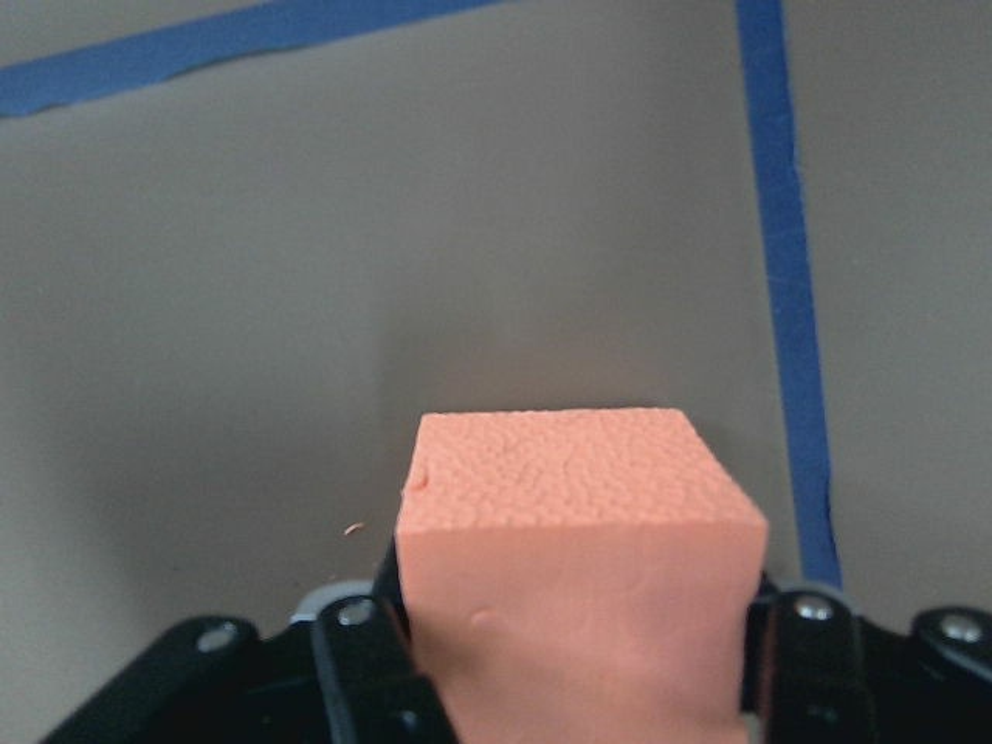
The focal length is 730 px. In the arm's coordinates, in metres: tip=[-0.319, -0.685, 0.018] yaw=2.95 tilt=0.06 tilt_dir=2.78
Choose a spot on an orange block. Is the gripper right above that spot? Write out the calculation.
Orange block: at (580, 549)
Where the gripper would land: (560, 545)
Gap right in the picture ≈ -0.002 m
Gap up in the picture ≈ 0.021 m
Picture right, in the arm's axes = (cos(yaw), sin(yaw)) = (cos(2.95), sin(2.95)) = (-0.982, 0.190)
Picture up, in the arm's axes = (-sin(yaw), cos(yaw)) = (-0.190, -0.982)
Move = gap right · picture right + gap up · picture up = -0.002 · (-0.982, 0.190) + 0.021 · (-0.190, -0.982) = (-0.002, -0.021) m
Goal = tip + move = (-0.319, -0.685) + (-0.002, -0.021) = (-0.321, -0.706) m
Length of the move = √((-0.002)² + (-0.021)²) = 0.021 m
Lined up (within 0.02 m)? 0.021 ≥ 0.02, so no
